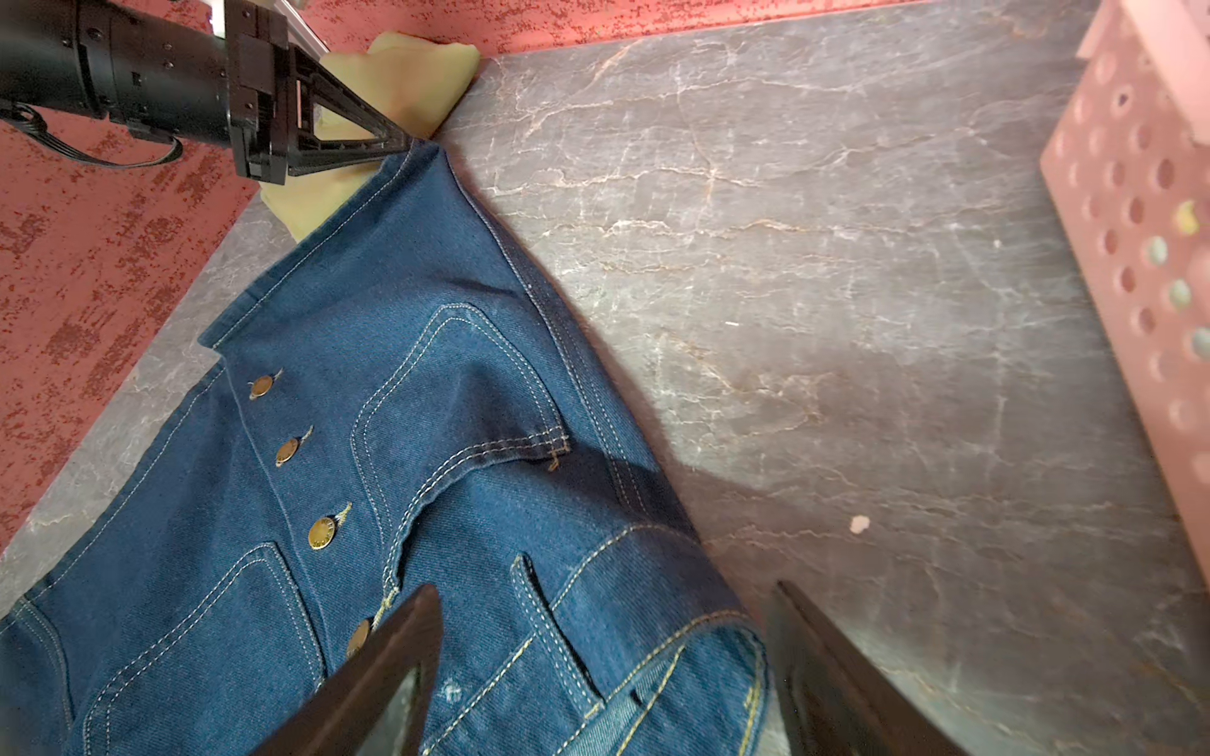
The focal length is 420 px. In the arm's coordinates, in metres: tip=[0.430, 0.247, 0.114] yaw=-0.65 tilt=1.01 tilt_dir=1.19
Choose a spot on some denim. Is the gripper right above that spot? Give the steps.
Denim: at (476, 458)
Spot straight below the gripper: (659, 613)
Gap right in the picture: about -0.088 m
Gap up in the picture: about 0.060 m
Picture right, in the arm's axes = (cos(yaw), sin(yaw)) = (cos(-0.65), sin(-0.65)) = (0.796, -0.605)
Picture up, in the arm's axes = (-sin(yaw), cos(yaw)) = (0.605, 0.796)
Move = gap right * picture right + gap up * picture up = -0.088 * (0.796, -0.605) + 0.060 * (0.605, 0.796) = (-0.034, 0.101) m
Goal = tip + move = (0.430, 0.247) + (-0.034, 0.101) = (0.396, 0.348) m
Distance to move = sqrt((-0.034)^2 + 0.101^2) = 0.107 m
Lined up (within 0.02 m)? 0.107 >= 0.02, so no
